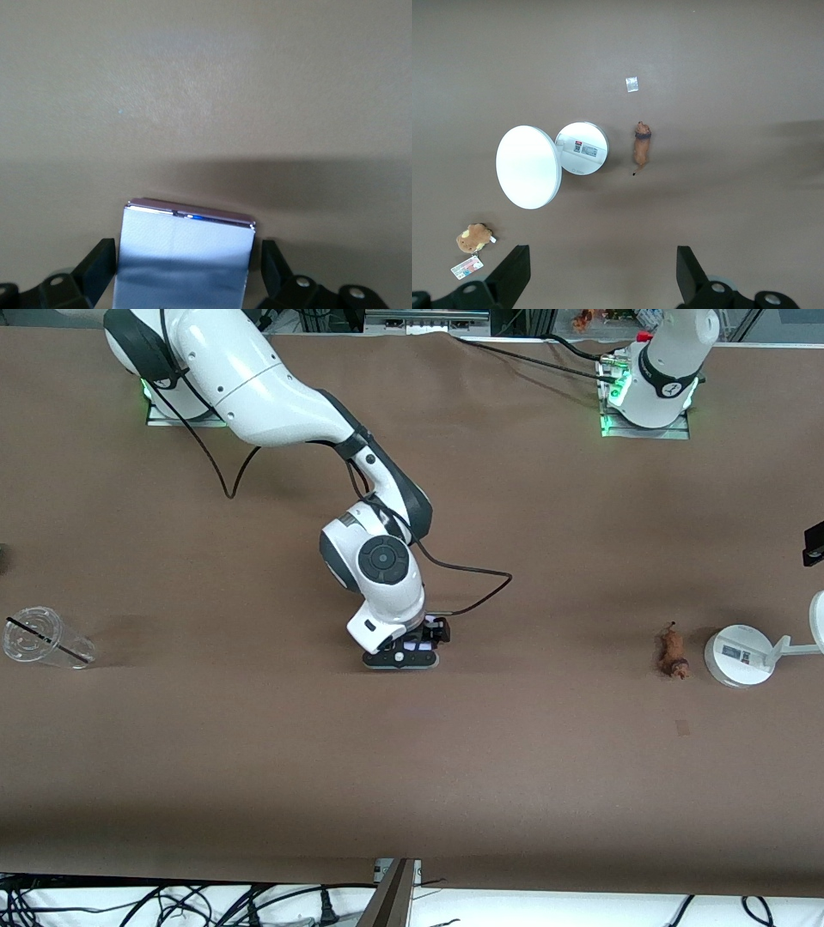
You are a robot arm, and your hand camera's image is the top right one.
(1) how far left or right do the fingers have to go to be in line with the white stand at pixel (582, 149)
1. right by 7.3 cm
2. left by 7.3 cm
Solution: 2.
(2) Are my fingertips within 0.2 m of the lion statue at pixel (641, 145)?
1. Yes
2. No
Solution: 2.
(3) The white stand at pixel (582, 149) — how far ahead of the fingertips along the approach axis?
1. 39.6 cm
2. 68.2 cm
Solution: 1.
